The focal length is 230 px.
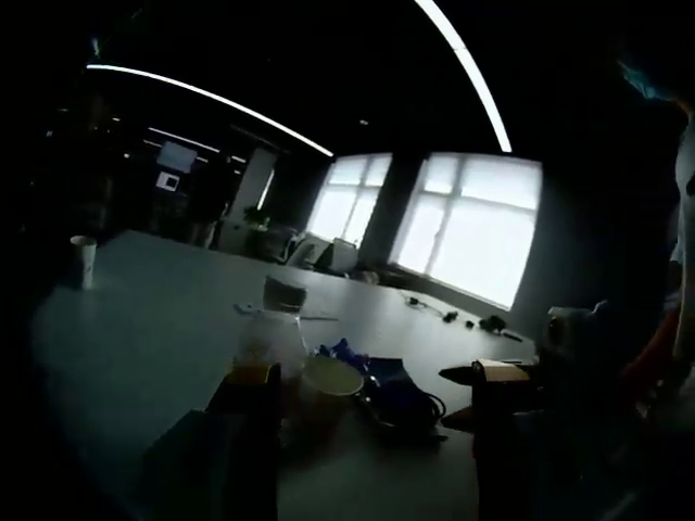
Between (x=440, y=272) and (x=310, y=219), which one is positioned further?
(x=310, y=219)

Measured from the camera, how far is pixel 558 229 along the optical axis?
5.838 ft

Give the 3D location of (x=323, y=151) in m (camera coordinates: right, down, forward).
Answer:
(-0.940, -2.326, 4.094)

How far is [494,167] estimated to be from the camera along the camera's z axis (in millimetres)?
2404

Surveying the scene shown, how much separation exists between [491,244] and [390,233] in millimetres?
1416

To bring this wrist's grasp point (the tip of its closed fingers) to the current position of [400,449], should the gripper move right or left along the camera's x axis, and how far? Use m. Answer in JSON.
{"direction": "right", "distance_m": 0.039}

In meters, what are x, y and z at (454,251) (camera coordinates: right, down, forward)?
(0.992, -0.204, 2.595)

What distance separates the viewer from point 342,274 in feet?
8.26

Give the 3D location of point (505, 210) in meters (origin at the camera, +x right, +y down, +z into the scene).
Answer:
(1.545, -0.669, 2.255)

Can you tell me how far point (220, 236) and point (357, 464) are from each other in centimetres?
309.3

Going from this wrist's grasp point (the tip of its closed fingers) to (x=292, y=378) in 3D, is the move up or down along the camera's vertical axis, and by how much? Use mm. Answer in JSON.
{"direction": "down", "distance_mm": 31}

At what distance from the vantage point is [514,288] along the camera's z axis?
6.727 ft

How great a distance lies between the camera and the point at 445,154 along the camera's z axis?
9.540 ft

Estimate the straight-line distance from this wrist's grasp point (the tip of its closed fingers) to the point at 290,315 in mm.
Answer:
64

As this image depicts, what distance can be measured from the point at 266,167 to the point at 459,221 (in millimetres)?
4539

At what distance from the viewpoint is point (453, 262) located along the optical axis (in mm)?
2575

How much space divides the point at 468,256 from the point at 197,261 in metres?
2.52

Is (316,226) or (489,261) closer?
(489,261)

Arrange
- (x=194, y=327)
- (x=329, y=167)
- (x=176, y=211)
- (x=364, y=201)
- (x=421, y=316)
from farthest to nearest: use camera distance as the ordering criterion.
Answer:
(x=329, y=167), (x=364, y=201), (x=176, y=211), (x=421, y=316), (x=194, y=327)

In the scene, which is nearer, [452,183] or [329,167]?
[452,183]

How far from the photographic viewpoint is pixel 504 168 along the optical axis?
7.602 feet

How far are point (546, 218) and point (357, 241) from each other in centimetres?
270.3

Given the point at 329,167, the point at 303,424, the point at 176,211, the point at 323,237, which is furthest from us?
the point at 329,167

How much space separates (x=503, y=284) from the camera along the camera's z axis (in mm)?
2140

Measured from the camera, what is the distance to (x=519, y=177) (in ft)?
7.13

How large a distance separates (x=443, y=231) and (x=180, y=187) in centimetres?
356.4

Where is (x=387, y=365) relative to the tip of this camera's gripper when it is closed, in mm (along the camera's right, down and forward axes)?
(35, 137, 295)
